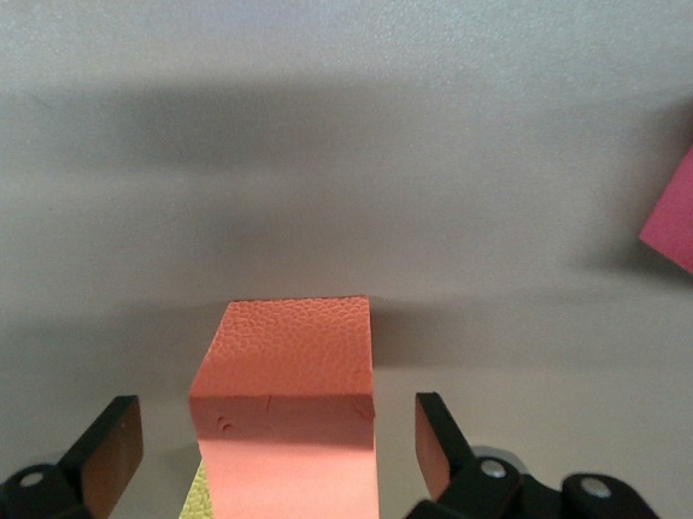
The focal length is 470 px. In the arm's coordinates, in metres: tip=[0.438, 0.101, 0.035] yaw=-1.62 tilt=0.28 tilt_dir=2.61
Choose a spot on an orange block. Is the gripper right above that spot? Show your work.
Orange block: pixel (287, 405)
Spot straight below the gripper: (279, 401)
Offset right in the picture ≈ 0.006 m
Offset up in the picture ≈ 0.012 m
Picture right, in the arm's axes = (cos(yaw), sin(yaw)) = (cos(-1.62), sin(-1.62)) = (-0.049, -0.999)
Picture up, in the arm's axes = (-sin(yaw), cos(yaw)) = (0.999, -0.049)
Move = offset right · picture right + offset up · picture up = 0.006 · (-0.049, -0.999) + 0.012 · (0.999, -0.049) = (0.012, -0.007) m
Target = tip + move = (0.438, 0.101) + (0.012, -0.007) = (0.450, 0.094) m
Distance to move = √(0.012² + (-0.007)²) = 0.014 m
Lined up (within 0.02 m)? 0.014 < 0.02, so yes
